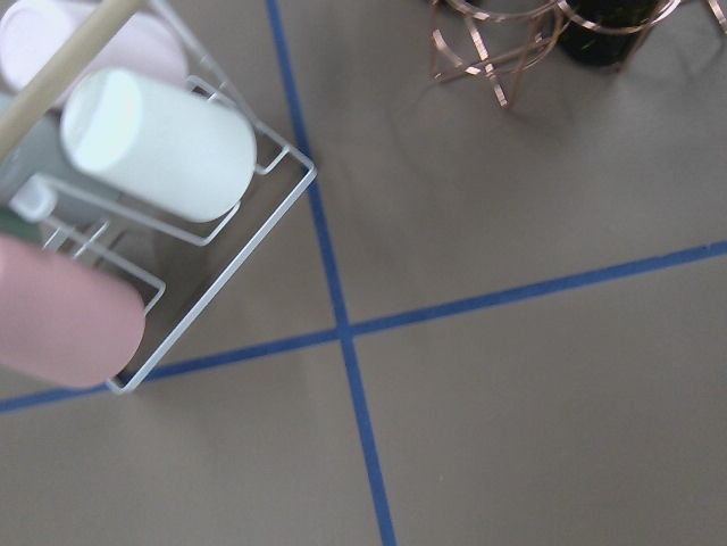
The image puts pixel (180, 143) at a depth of 0.281 m.
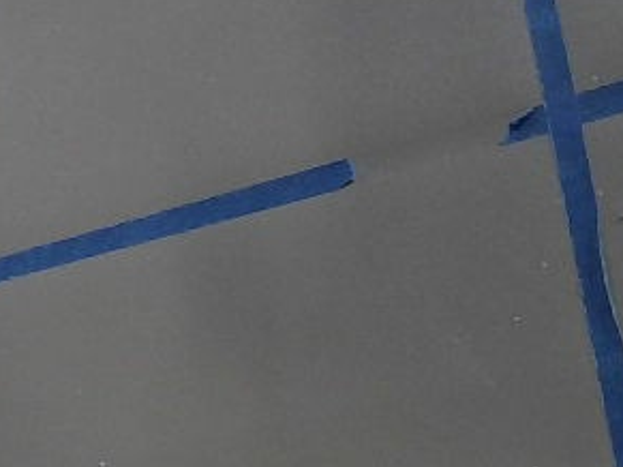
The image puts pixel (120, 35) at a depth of 0.392 m.
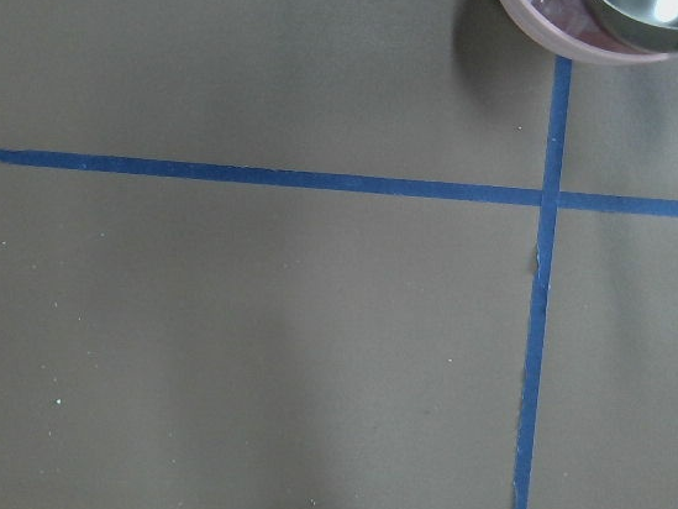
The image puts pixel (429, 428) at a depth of 0.363 m.
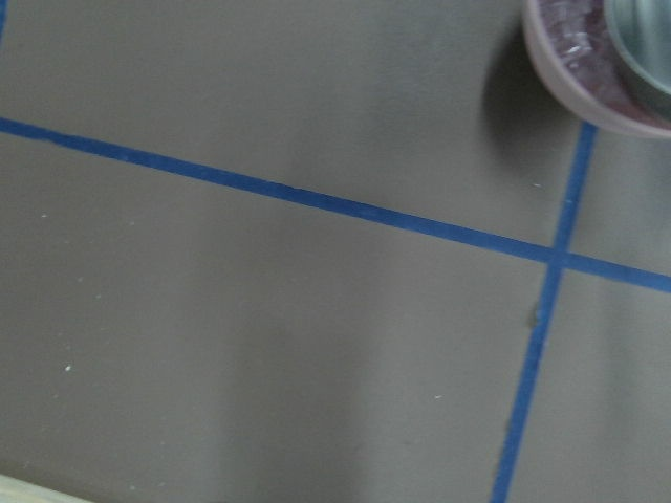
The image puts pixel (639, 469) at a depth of 0.302 m.
